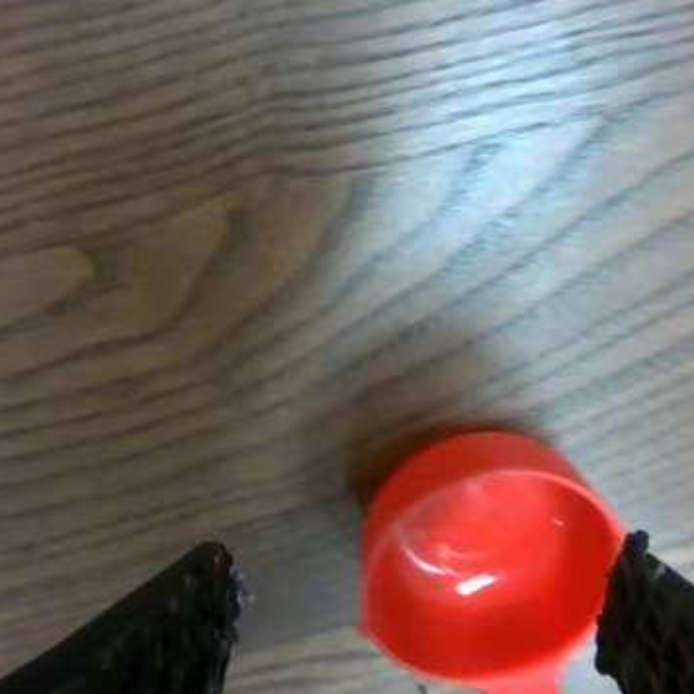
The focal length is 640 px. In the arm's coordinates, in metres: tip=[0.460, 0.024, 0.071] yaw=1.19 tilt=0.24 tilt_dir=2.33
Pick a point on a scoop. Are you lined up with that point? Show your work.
Scoop: pixel (493, 530)
Going straight down, the gripper lands at: (400, 413)
Gap right in the image ≈ 0.025 m
Gap up in the image ≈ -0.032 m
Image right, in the arm's axes = (cos(yaw), sin(yaw)) = (cos(1.19), sin(1.19)) = (0.372, 0.928)
Image up, in the arm's axes = (-sin(yaw), cos(yaw)) = (-0.928, 0.372)
Move = gap right × image right + gap up × image up = 0.025 × (0.372, 0.928) + (-0.032) × (-0.928, 0.372) = (0.039, 0.011) m
Target = tip + move = (0.460, 0.024) + (0.039, 0.011) = (0.499, 0.035) m
Distance to move = √(0.039² + 0.011²) = 0.041 m
Lined up (within 0.02 m)? 0.041 ≥ 0.02, so no
